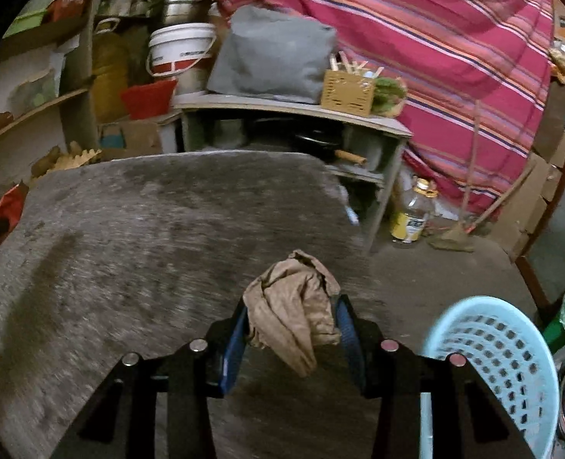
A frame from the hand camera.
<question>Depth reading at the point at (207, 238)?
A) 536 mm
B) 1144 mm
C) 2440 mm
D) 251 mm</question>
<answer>D</answer>
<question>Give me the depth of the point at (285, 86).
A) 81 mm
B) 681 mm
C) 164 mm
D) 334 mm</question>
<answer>B</answer>
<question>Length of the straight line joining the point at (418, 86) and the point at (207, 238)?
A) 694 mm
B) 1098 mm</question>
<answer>B</answer>
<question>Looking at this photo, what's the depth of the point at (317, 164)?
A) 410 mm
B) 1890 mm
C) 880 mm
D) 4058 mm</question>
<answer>A</answer>
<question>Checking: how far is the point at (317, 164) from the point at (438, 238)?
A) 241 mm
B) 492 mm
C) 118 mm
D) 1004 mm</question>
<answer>D</answer>
